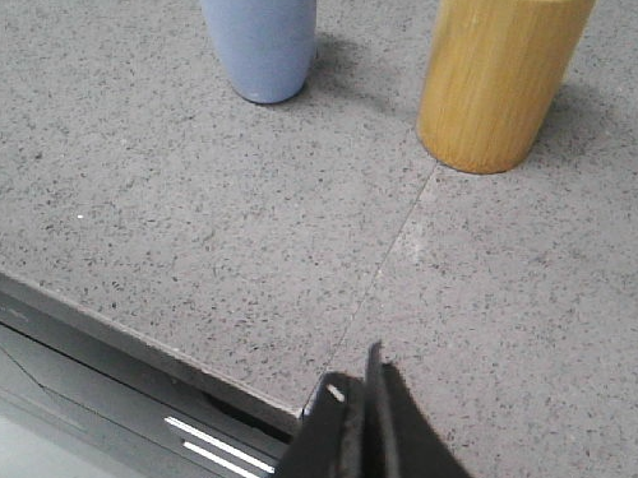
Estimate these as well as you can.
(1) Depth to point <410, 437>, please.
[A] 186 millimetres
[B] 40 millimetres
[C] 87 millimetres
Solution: C
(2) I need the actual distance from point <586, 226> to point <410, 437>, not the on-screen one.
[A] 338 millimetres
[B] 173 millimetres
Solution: A
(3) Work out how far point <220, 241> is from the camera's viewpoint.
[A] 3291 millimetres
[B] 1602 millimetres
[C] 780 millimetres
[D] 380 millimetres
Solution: D
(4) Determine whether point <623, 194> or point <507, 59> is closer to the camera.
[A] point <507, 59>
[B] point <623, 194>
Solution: A
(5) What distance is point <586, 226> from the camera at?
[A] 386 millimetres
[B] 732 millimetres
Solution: A
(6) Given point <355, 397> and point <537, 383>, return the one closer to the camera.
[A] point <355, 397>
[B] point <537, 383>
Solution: A
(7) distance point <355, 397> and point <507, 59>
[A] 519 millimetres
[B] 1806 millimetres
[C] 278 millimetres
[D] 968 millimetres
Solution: C
